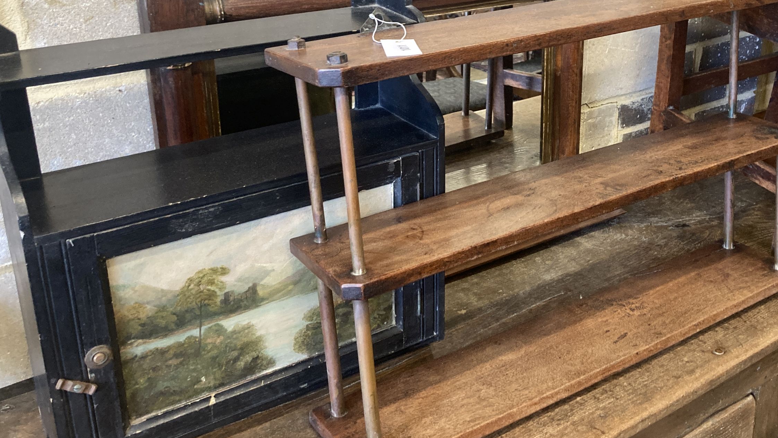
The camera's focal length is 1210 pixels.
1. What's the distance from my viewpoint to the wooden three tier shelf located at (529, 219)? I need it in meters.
1.52 m
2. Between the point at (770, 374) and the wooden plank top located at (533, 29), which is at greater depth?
the point at (770, 374)
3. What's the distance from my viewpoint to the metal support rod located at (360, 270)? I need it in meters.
1.39 m
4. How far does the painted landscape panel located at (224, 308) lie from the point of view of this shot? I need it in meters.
1.47 m
